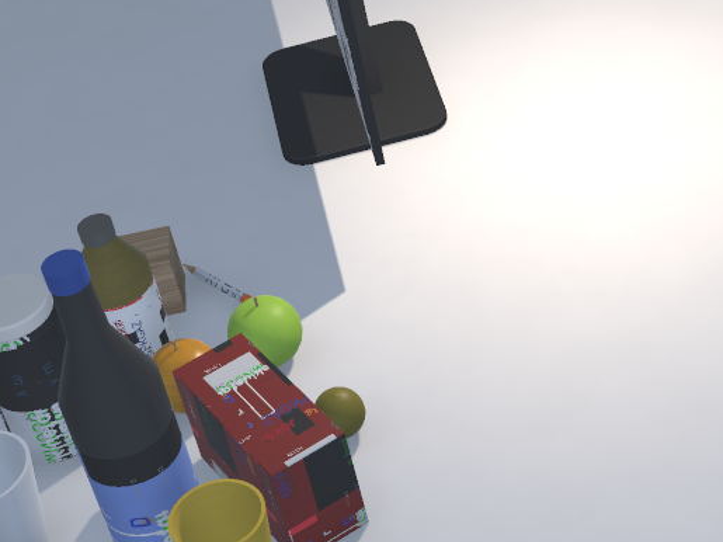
pixel x=646, y=413 depth estimate	1.4 m
depth at the pencil near x=218, y=284	1.6 m
depth to the bottle near x=121, y=430	1.2 m
more remote of pixel x=562, y=90 and the box near x=273, y=445	pixel x=562, y=90
